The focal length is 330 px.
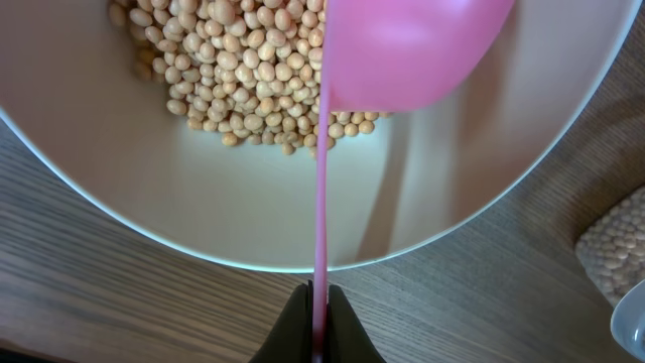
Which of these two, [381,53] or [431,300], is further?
[431,300]

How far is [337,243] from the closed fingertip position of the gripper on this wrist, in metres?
0.032

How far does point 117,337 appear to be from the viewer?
299 millimetres

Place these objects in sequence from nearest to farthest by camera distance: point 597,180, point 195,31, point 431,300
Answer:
point 195,31
point 597,180
point 431,300

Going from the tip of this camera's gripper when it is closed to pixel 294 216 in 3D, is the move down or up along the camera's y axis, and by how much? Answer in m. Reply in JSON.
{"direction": "up", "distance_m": 0.020}

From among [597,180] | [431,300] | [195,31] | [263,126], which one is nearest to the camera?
[195,31]

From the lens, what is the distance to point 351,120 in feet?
0.499

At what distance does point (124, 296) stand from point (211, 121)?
0.695ft

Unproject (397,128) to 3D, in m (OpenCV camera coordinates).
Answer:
(0.035, -0.023, 0.146)

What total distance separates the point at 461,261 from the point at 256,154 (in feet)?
0.624

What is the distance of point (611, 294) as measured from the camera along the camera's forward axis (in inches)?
8.49

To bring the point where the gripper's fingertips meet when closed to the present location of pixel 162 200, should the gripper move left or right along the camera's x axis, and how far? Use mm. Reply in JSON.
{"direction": "left", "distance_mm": 57}

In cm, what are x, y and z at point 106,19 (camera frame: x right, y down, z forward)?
(-7.7, -5.9, 11.8)

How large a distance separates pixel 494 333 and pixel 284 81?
0.303 metres

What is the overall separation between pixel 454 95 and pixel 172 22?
0.356ft

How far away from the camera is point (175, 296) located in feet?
0.895

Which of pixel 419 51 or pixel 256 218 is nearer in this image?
pixel 419 51

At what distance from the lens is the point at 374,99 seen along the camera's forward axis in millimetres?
110

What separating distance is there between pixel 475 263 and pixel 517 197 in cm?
6.4

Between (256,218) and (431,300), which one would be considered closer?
(256,218)

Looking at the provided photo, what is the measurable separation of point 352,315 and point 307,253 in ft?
0.161

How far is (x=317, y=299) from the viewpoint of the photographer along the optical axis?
7.7cm

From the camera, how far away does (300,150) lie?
15.8 cm

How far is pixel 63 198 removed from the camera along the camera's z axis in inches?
8.84

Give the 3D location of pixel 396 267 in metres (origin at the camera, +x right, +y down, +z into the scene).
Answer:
(0.062, 0.068, 0.258)

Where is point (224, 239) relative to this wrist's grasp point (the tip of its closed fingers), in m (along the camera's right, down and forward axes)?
(-0.035, -0.013, 0.026)

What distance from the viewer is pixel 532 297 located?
0.907ft
